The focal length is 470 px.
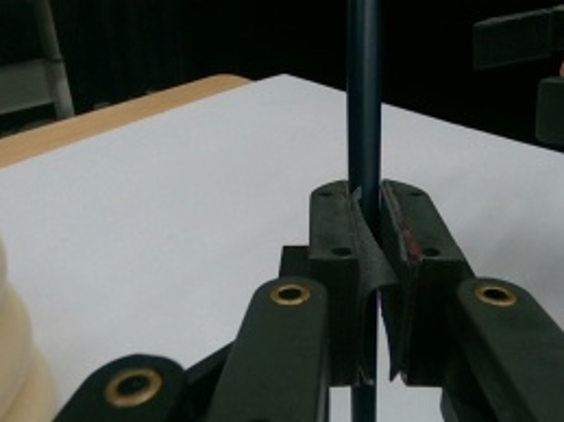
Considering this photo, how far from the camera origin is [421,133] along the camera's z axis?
0.469m

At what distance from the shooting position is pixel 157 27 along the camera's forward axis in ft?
7.129

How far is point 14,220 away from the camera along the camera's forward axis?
1.046 feet

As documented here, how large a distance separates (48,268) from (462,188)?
0.302 m

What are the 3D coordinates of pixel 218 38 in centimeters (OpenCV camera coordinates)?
(-18.4, -51.0, 139.8)

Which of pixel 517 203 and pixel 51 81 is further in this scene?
pixel 51 81

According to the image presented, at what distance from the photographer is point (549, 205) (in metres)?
0.360

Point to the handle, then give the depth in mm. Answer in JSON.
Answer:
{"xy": [362, 70], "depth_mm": 93}

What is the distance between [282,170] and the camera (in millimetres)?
392

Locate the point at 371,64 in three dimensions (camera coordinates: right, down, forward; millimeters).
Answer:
(18, -29, 92)

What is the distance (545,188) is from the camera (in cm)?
38.2

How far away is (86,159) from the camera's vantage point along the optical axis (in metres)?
0.392

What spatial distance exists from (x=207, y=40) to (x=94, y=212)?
118.5cm

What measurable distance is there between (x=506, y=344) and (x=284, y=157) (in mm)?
357

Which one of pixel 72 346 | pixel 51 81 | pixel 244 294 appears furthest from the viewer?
pixel 51 81

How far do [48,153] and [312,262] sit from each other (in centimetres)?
38.1

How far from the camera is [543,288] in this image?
276 millimetres

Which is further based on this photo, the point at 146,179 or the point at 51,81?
the point at 51,81
